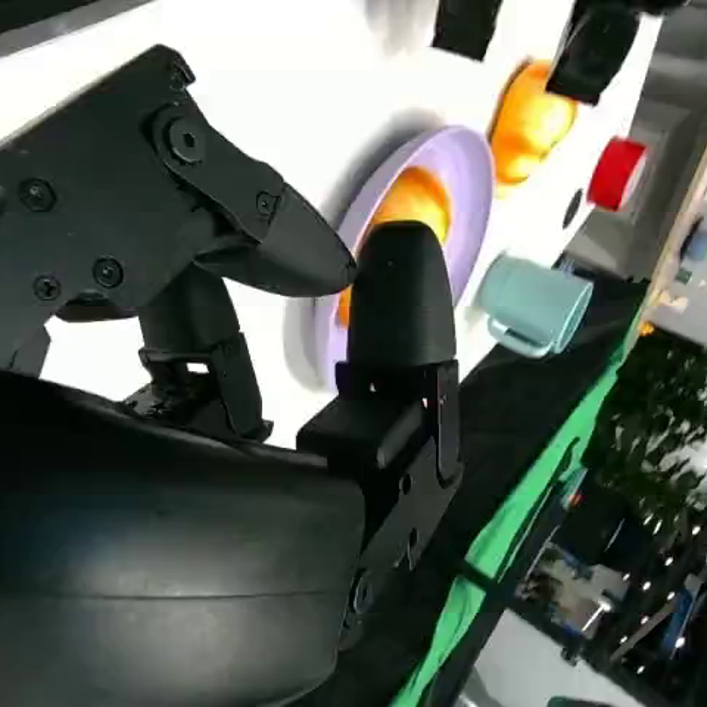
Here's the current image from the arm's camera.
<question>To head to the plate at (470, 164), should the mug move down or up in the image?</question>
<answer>Up</answer>
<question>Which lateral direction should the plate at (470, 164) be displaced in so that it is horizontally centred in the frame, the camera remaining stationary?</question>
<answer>Left</answer>
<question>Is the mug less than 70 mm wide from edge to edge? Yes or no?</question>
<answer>No</answer>
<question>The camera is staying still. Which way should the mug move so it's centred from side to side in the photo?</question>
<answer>Left</answer>
